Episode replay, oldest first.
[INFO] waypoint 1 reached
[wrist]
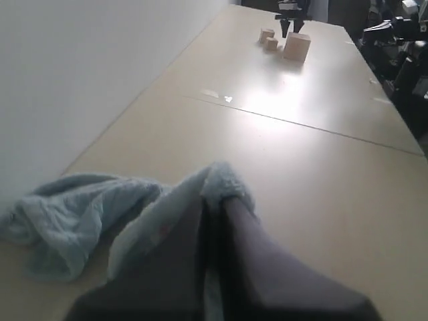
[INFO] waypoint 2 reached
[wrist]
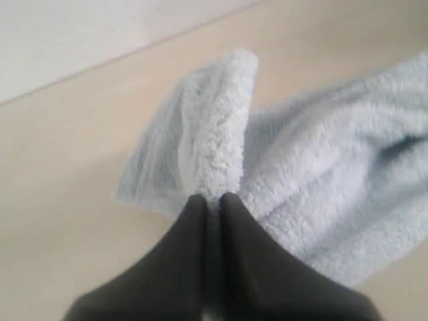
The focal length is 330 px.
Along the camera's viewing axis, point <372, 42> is 31 cm out.
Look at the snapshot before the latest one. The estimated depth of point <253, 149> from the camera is 65 cm.
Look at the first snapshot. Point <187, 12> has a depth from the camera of 101 cm.
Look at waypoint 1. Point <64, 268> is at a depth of 37 cm.
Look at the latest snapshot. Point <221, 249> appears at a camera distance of 11 cm.
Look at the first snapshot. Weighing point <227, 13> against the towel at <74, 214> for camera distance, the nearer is the towel at <74, 214>.
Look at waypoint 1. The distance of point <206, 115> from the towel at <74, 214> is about 41 cm.
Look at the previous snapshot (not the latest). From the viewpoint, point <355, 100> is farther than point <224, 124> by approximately 23 cm.
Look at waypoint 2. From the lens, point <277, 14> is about 35 cm away.
